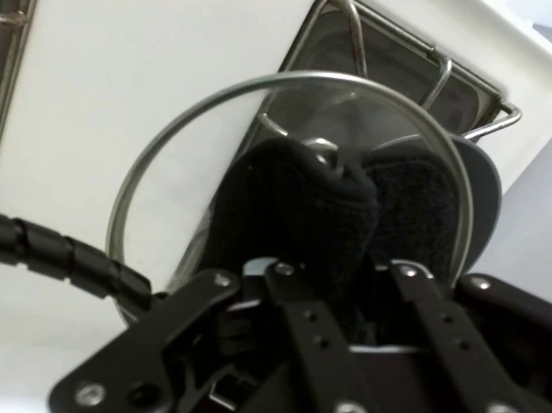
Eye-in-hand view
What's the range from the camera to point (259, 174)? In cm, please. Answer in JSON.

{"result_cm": 15.9}

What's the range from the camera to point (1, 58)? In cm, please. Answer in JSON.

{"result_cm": 27.3}

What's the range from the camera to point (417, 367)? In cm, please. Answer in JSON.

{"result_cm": 9.4}

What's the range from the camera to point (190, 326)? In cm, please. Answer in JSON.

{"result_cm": 9.9}

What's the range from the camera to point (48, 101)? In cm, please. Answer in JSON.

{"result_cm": 29.1}

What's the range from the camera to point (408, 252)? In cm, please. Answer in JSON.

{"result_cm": 17.3}

